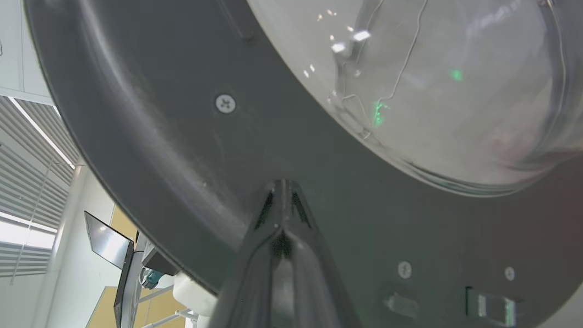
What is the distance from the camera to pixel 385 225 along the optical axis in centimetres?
14.6

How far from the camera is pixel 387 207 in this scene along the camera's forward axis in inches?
5.89

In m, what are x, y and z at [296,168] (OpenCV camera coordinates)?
(0.002, 0.002, 0.134)

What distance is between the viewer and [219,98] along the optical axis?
0.127 m

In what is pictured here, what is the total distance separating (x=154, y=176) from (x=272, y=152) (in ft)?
0.176

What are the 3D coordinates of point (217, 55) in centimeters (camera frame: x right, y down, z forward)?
(-3.6, -5.2, 13.0)

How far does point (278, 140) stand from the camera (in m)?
0.133

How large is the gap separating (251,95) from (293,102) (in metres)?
0.021

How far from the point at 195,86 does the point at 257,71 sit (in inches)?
1.23

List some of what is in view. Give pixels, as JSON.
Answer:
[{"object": "glass bowl", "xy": [423, 77]}]

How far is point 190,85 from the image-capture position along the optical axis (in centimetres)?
12.4

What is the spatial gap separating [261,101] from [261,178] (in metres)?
0.038

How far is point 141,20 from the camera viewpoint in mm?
119

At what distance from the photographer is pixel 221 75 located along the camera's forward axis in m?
0.129

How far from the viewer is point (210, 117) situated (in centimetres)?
12.5
